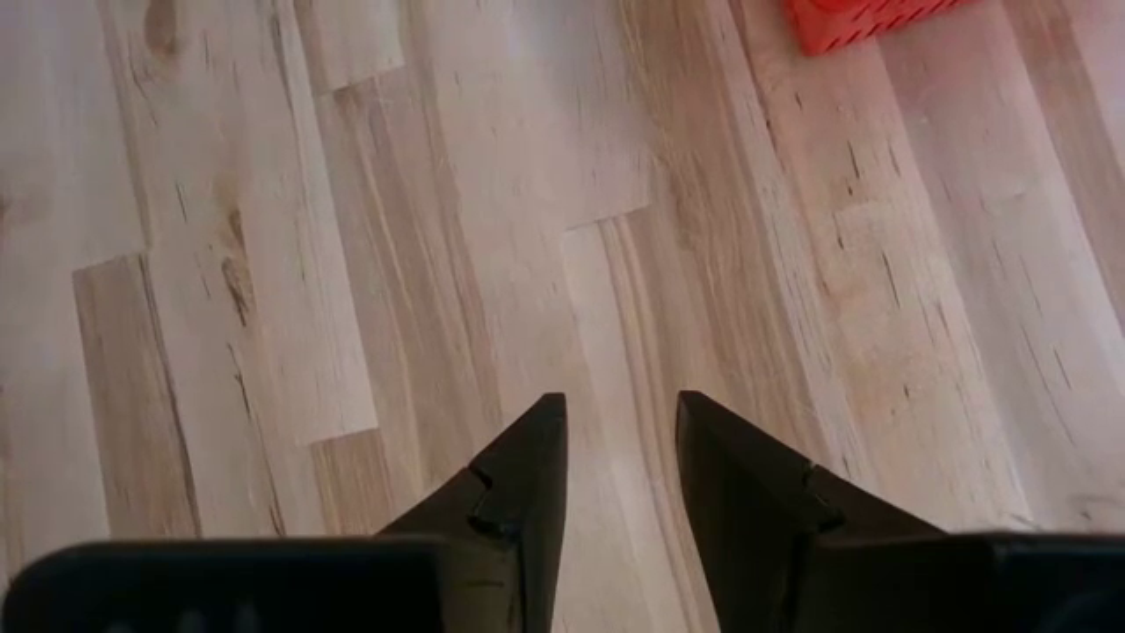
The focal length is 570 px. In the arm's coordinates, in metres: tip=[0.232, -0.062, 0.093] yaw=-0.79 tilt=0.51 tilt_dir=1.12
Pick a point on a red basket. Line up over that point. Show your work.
Red basket: at (830, 36)
Going straight down, the gripper lands at: (656, 403)
Offset right in the picture ≈ 0.062 m
Offset up in the picture ≈ 0.125 m
Picture right, in the arm's axes = (cos(yaw), sin(yaw)) = (cos(-0.79), sin(-0.79)) = (0.704, -0.710)
Picture up, in the arm's axes = (-sin(yaw), cos(yaw)) = (0.710, 0.704)
Move = offset right · picture right + offset up · picture up = 0.062 · (0.704, -0.710) + 0.125 · (0.710, 0.704) = (0.132, 0.044) m
New position = tip + move = (0.232, -0.062) + (0.132, 0.044) = (0.364, -0.018) m
Length of the move = √(0.132² + 0.044²) = 0.139 m
Lined up to begin with (within 0.02 m)? 0.139 ≥ 0.02, so no
